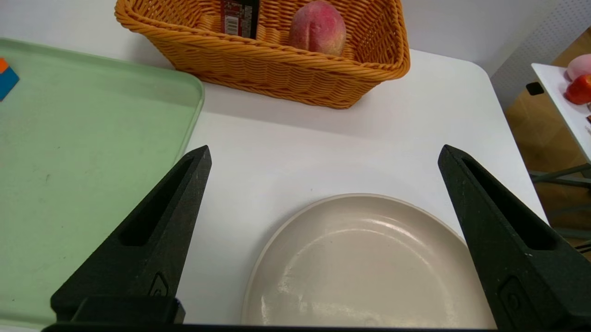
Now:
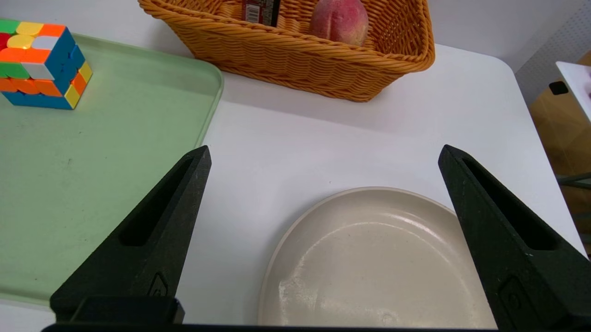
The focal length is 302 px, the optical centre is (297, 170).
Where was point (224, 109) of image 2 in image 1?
[205, 119]
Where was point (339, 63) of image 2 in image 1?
[318, 72]
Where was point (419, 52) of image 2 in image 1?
[395, 60]
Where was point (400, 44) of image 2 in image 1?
[377, 52]
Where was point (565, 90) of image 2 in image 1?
[541, 91]
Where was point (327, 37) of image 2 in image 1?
[306, 46]
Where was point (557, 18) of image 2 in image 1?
[527, 24]
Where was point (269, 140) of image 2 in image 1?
[251, 149]
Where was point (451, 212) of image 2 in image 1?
[432, 216]
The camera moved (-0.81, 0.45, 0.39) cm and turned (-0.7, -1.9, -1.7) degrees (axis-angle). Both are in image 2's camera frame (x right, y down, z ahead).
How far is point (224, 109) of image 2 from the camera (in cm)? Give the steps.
Match in image 1: (205, 119)
Lens distortion: small
With the camera's turn undone = (205, 119) rotated by (0.7, 1.9, 1.7) degrees = (217, 113)
Shift in x = 217 - 224 = -7 px, too small to triangulate
Depth by eye: about 33.7 cm
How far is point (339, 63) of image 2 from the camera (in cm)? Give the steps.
Match in image 1: (318, 72)
Lens distortion: small
With the camera's turn undone = (318, 72) rotated by (0.7, 1.9, 1.7) degrees = (331, 68)
Shift in x = 331 - 339 = -8 px, too small to triangulate
Depth by eye: about 30.3 cm
